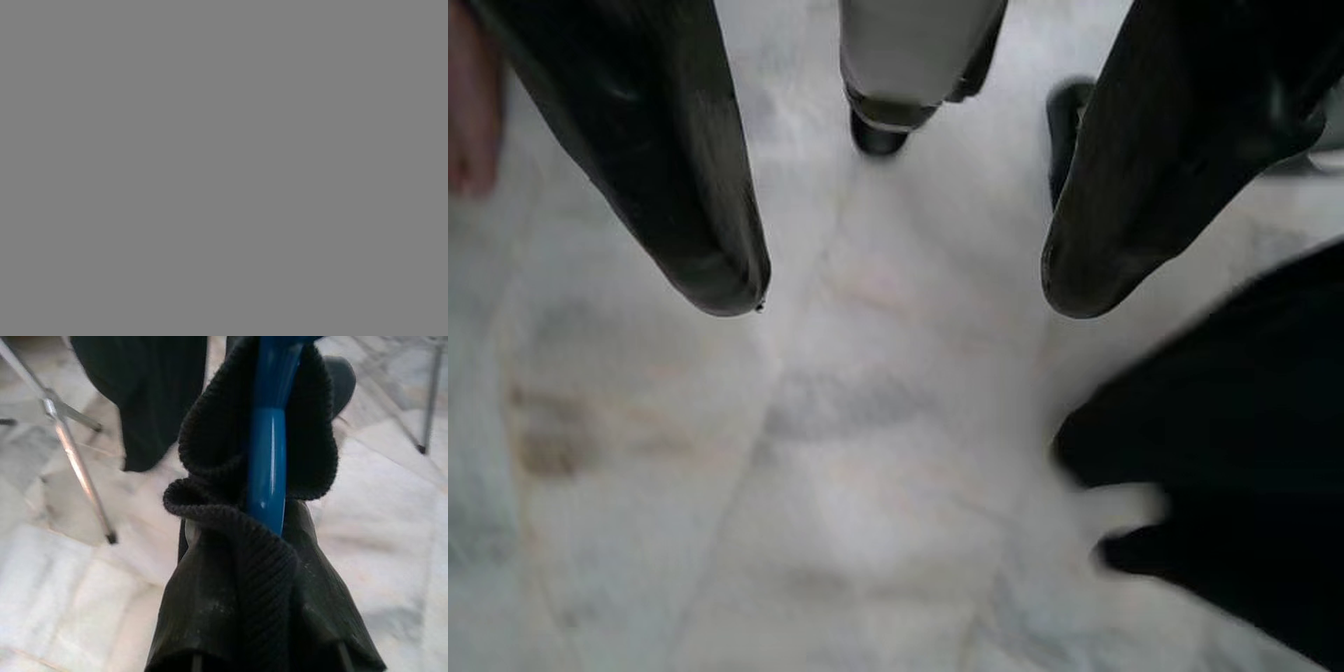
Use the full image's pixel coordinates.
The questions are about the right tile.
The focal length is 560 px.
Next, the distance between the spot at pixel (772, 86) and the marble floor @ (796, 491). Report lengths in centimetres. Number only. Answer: 45.1
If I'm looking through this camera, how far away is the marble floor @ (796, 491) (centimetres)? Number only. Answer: 64.2
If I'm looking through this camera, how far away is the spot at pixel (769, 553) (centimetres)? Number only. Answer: 64.1
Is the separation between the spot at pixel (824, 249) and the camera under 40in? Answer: yes
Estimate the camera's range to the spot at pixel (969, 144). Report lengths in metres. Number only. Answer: 0.638
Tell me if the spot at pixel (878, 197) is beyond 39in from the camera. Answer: no
